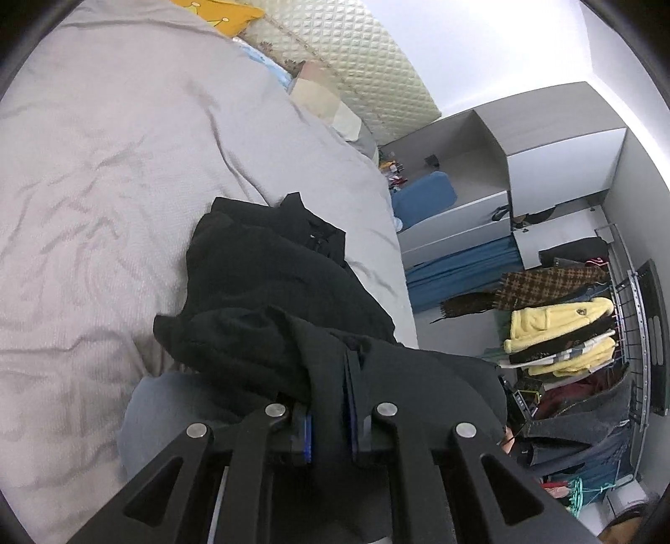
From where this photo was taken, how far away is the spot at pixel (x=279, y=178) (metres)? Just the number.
0.661
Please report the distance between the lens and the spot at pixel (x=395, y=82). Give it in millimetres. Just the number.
1011
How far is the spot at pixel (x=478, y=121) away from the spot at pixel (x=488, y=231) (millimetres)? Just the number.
896
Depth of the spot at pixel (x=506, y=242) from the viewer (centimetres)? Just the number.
185.1
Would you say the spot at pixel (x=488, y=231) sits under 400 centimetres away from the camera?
yes
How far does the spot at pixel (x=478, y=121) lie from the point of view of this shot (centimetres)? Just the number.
120.6
